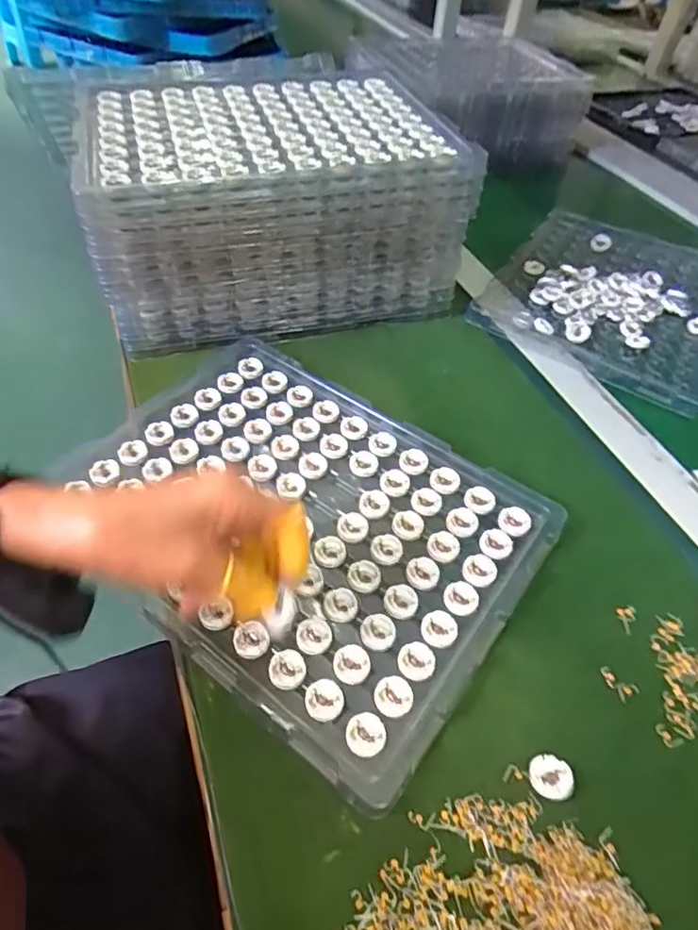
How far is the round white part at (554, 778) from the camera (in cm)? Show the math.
Edge pixels: (552, 754), (552, 801)
True span ~ 2.8 cm
Span in pixels = 801 - 754 = 47 px
Focal length ~ 550 px
Distance = focal length * true span / span in pixels = 550 * 2.8 / 47 = 32.8 cm
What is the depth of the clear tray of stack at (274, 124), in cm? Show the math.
Edge pixels: (93, 145), (441, 127)
True span ~ 34.1 cm
Span in pixels = sqrt((441 - 93)**2 + (145 - 127)**2) = 348 px
Distance = focal length * true span / span in pixels = 550 * 34.1 / 348 = 53.9 cm
